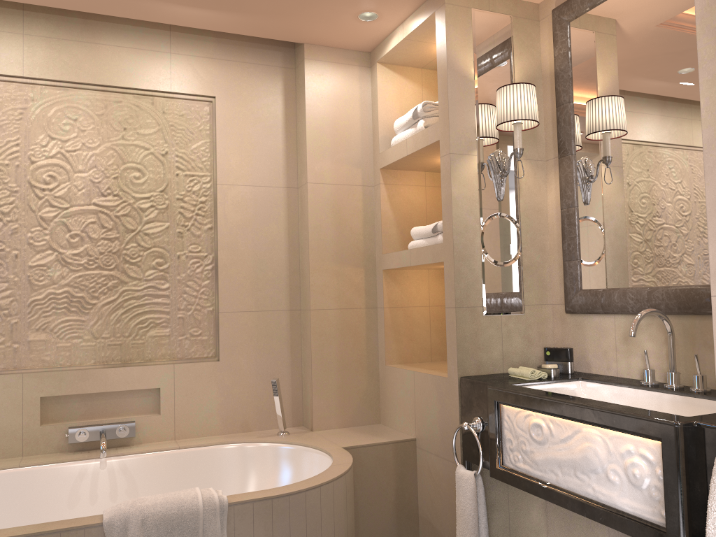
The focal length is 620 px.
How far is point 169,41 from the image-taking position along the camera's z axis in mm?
3050

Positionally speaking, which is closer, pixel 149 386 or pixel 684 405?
pixel 684 405

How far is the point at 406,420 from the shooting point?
9.66ft

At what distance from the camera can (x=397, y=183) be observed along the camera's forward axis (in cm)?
324

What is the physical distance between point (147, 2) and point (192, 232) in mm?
1050

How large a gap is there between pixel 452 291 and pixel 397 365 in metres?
0.73

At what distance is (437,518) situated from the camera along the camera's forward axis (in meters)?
2.68

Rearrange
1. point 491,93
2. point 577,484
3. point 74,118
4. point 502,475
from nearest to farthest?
point 577,484 < point 502,475 < point 491,93 < point 74,118

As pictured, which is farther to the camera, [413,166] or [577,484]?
[413,166]

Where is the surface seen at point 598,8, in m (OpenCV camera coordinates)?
(0.95, -1.03, 2.46)

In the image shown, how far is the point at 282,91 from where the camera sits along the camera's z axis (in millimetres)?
3264

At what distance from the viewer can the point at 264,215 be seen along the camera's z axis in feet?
10.5

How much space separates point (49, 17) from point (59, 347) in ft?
4.97

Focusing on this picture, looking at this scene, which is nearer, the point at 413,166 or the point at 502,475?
the point at 502,475

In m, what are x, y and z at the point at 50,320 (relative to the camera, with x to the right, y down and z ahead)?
(-1.39, 0.23, 2.80)

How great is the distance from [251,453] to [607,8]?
7.95 feet

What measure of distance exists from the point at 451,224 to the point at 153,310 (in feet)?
4.84

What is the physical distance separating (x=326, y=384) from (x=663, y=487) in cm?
179

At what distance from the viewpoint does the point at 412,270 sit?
325 centimetres

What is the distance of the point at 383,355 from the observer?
10.4ft

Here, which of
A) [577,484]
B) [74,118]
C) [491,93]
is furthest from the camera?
[74,118]

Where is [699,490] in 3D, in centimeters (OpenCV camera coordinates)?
(84, 55, 152)

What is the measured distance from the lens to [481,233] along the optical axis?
8.58ft
